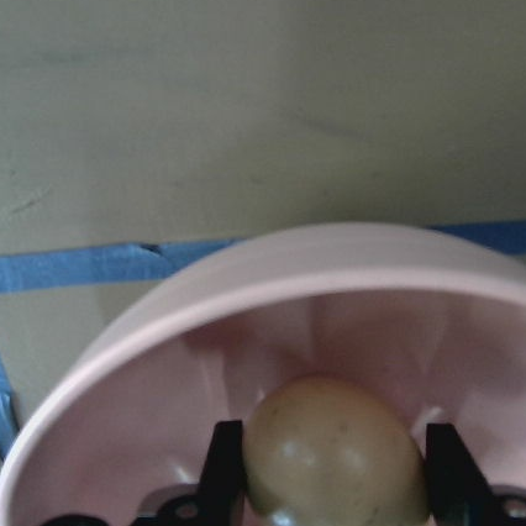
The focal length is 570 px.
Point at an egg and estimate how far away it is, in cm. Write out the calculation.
Location: (333, 464)
Edge pixels: (243, 459), (421, 459)
Span in pixels = 421 - 243 = 178 px
True span ~ 4.3 cm
Distance = focal length * true span / span in pixels = 570 * 4.3 / 178 = 13.8 cm
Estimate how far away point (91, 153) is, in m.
0.125
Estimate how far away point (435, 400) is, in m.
0.155
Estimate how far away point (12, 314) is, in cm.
14.3
